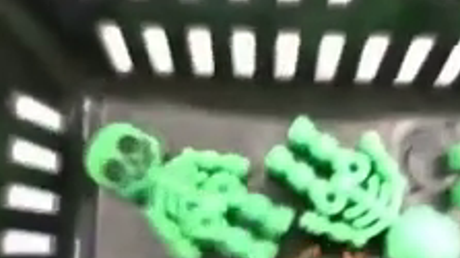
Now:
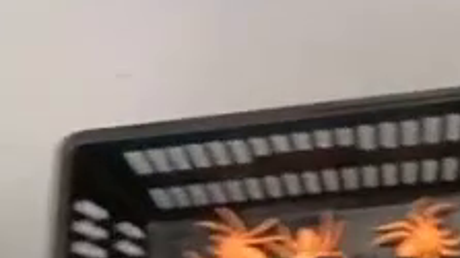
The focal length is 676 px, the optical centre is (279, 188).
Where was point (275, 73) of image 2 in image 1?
out of view
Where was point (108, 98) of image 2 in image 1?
out of view
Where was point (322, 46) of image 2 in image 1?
out of view
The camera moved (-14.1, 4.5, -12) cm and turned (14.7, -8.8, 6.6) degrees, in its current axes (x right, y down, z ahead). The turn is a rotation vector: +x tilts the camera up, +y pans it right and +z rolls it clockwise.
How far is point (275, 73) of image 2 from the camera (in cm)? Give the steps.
Same point in image 1: out of view, so can't triangulate
Estimated depth ≈ 27.5 cm
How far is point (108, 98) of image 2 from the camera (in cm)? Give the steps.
Same point in image 1: out of view, so can't triangulate
Estimated depth ≈ 28.3 cm
